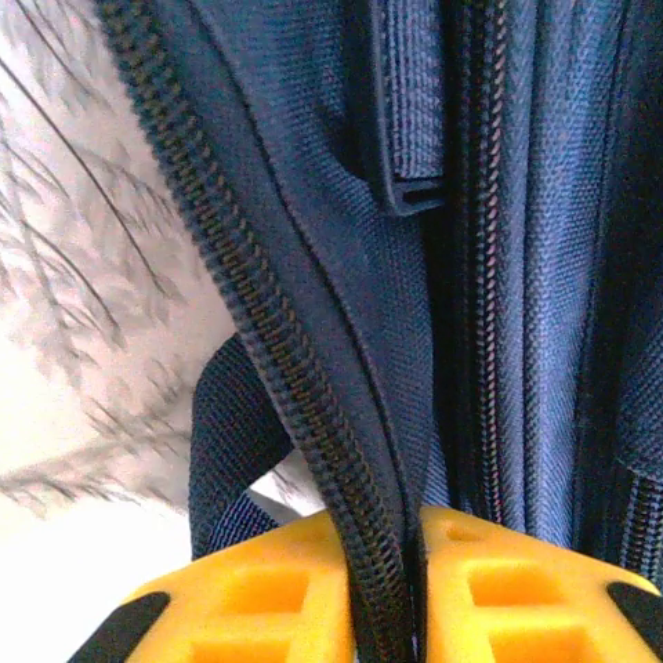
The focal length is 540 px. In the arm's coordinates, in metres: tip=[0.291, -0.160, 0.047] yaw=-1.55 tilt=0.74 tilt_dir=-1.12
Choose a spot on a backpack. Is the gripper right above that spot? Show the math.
Backpack: at (503, 234)
Spot straight below the gripper: (292, 471)
Offset right in the image: about 0.017 m
Offset up in the image: about 0.051 m
Image right, in the arm's axes = (cos(yaw), sin(yaw)) = (cos(-1.55), sin(-1.55)) = (0.021, -1.000)
Image up, in the arm's axes = (-sin(yaw), cos(yaw)) = (1.000, 0.021)
Move = offset right * image right + offset up * image up = 0.017 * (0.021, -1.000) + 0.051 * (1.000, 0.021) = (0.051, -0.016) m
New position = tip + move = (0.291, -0.160) + (0.051, -0.016) = (0.342, -0.176) m
Distance to move = sqrt(0.051^2 + (-0.016)^2) = 0.053 m
Lined up (within 0.02 m)? 0.053 >= 0.02, so no
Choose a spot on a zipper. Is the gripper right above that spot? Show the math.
Zipper: at (276, 339)
Spot straight below the gripper: (292, 471)
Offset right in the image: about -0.026 m
Offset up in the image: about 0.039 m
Image right, in the arm's axes = (cos(yaw), sin(yaw)) = (cos(-1.55), sin(-1.55)) = (0.021, -1.000)
Image up, in the arm's axes = (-sin(yaw), cos(yaw)) = (1.000, 0.021)
Move = offset right * image right + offset up * image up = -0.026 * (0.021, -1.000) + 0.039 * (1.000, 0.021) = (0.038, 0.027) m
New position = tip + move = (0.291, -0.160) + (0.038, 0.027) = (0.329, -0.133) m
Distance to move = sqrt(0.038^2 + 0.027^2) = 0.047 m
Lined up (within 0.02 m)? 0.047 >= 0.02, so no
